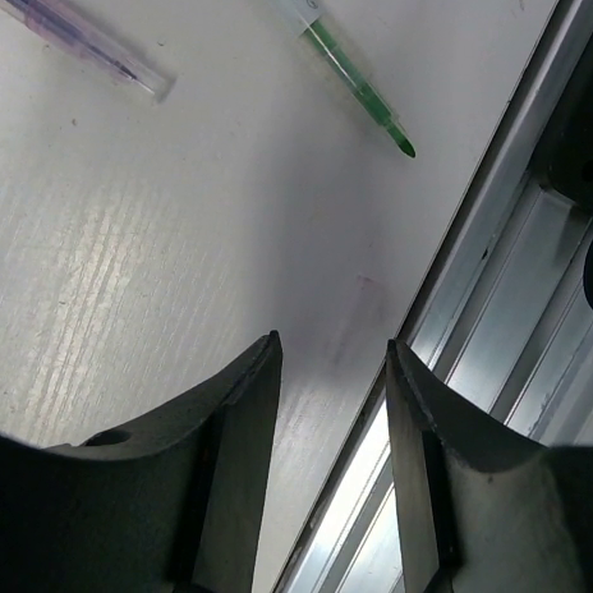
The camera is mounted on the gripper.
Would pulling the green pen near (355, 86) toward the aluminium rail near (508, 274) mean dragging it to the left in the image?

no

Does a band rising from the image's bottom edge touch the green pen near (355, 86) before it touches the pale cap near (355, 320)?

no

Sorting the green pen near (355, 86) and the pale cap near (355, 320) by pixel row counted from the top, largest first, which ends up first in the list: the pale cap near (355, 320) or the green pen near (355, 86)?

the pale cap

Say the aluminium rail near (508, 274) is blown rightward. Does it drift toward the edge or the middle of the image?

the edge

